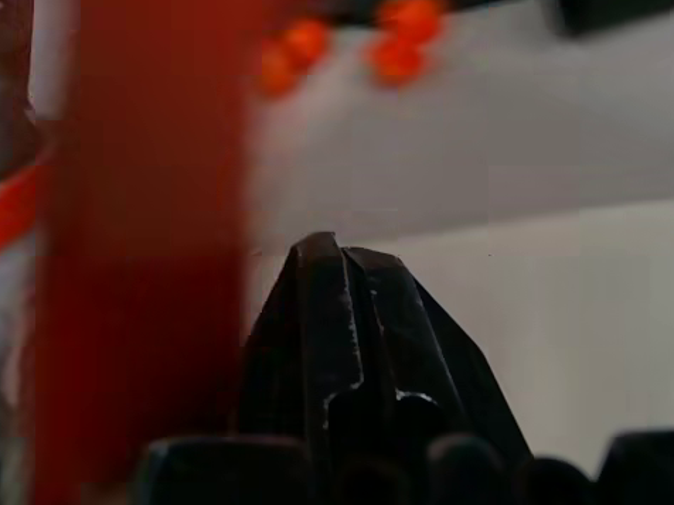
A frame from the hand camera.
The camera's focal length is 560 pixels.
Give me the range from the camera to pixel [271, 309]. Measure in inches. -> 3.0
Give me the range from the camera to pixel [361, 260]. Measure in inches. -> 3.3
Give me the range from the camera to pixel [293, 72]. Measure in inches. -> 14.2
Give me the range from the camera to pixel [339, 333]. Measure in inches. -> 2.7
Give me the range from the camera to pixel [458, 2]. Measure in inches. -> 14.4
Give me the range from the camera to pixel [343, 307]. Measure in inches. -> 2.8
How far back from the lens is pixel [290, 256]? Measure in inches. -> 3.4
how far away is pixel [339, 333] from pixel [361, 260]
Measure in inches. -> 0.7
